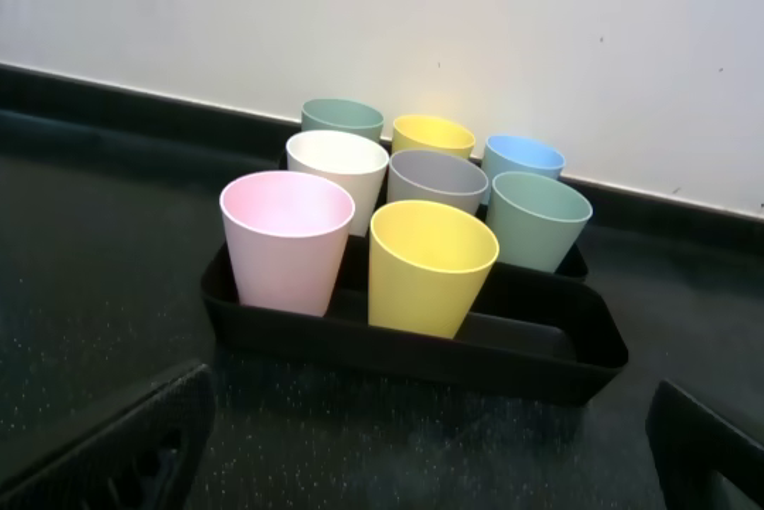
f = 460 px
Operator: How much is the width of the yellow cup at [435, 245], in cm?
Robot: To grasp the yellow cup at [435, 245], the gripper must open about 6.6 centimeters.
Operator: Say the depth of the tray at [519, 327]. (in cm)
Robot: The tray at [519, 327] appears at a camera distance of 35.1 centimeters.
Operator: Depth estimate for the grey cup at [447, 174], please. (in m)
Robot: In this image, the depth of the grey cup at [447, 174] is roughly 0.389 meters.
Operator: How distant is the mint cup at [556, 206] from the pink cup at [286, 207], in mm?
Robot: The real-world distance between the pink cup at [286, 207] and the mint cup at [556, 206] is approximately 224 millimeters.
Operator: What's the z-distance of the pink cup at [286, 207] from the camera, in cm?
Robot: In this image, the depth of the pink cup at [286, 207] is roughly 30.4 centimeters.
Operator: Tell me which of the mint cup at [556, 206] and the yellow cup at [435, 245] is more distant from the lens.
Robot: Between the mint cup at [556, 206] and the yellow cup at [435, 245], the one lying at greater depth is the mint cup.
